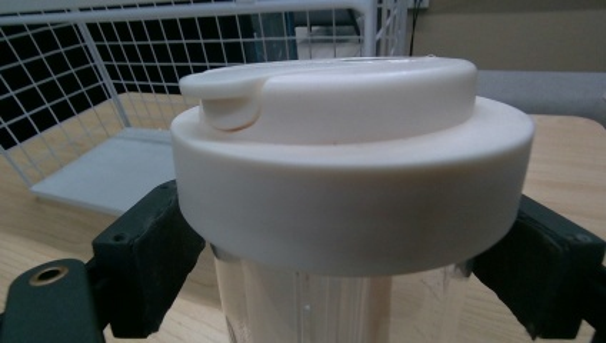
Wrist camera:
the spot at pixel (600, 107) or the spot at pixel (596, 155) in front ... spot at pixel (596, 155)
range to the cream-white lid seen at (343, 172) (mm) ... 48
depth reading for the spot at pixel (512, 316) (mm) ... 203
